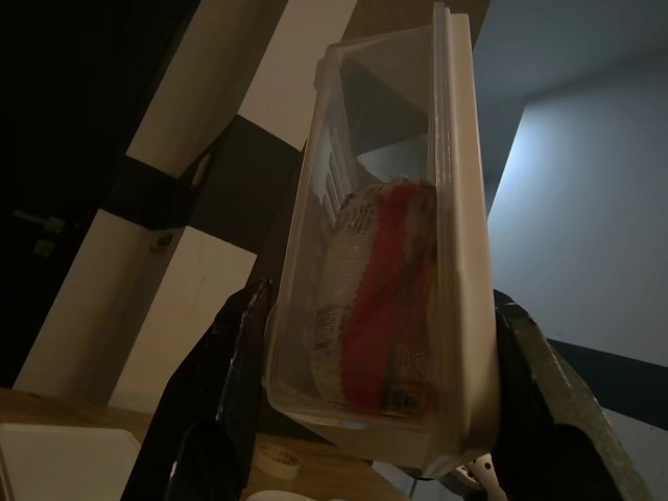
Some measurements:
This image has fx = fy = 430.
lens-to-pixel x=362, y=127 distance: 14.6 centimeters
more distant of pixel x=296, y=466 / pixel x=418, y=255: Pixel x=296, y=466
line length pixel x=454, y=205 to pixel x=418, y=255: 1.5 centimeters
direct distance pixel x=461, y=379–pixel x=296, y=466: 75.1 centimeters
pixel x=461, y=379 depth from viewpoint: 7.3 centimeters
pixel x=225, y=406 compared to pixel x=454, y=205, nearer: Pixel x=225, y=406
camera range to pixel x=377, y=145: 14.2 centimeters
